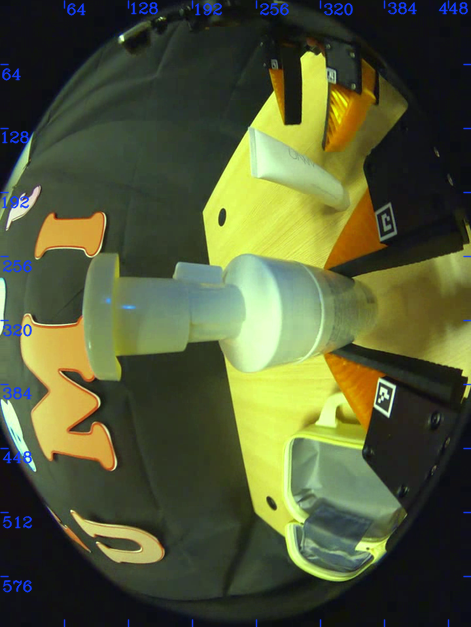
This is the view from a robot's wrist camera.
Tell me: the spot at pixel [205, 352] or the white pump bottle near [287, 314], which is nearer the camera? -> white pump bottle near [287, 314]
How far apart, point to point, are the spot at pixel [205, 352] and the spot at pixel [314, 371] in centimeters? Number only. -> 34.6
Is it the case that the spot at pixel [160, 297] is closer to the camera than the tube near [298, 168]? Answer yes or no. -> yes
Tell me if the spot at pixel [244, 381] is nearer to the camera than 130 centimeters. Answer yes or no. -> yes
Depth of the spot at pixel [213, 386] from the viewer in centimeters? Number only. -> 55.7
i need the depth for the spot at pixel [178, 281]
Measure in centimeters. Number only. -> 7.3
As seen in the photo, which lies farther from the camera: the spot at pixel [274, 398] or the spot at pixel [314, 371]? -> spot at pixel [274, 398]
